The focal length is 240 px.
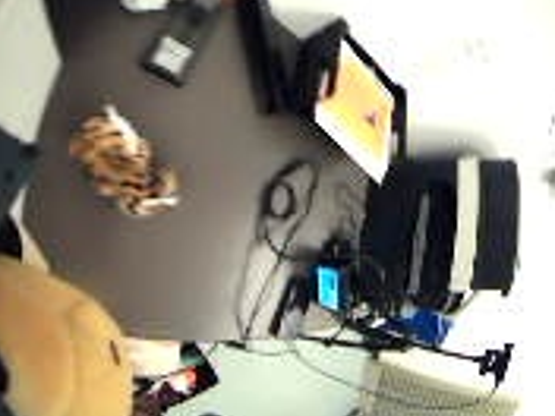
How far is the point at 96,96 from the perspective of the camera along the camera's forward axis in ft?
0.924

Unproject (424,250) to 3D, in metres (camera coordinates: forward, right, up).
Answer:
(0.917, 0.608, -0.205)

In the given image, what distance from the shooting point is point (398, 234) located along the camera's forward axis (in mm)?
954

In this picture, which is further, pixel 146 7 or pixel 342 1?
pixel 342 1

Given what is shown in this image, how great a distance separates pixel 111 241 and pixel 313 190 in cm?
43.4

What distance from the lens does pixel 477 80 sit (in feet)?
1.556

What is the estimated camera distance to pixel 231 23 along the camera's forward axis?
0.410 meters

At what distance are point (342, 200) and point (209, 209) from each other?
0.378 meters

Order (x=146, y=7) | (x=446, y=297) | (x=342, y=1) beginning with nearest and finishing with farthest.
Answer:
(x=146, y=7) → (x=342, y=1) → (x=446, y=297)

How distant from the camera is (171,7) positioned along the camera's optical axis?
0.321 m

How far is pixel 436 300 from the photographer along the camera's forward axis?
0.825m

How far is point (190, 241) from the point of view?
16.00 inches

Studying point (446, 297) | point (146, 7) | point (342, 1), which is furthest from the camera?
point (446, 297)

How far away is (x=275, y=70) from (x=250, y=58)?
66mm

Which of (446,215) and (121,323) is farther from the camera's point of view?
(446,215)

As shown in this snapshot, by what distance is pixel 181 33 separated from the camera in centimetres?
32.9

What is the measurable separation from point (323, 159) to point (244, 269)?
1.089ft

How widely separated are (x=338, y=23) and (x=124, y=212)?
58.4cm

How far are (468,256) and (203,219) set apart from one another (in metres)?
0.867

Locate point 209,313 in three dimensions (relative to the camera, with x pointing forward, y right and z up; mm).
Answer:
(438, -126, -205)

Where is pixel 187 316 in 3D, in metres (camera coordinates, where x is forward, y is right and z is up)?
(0.408, -0.158, -0.202)

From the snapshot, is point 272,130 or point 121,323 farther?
point 272,130

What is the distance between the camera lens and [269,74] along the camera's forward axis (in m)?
0.438
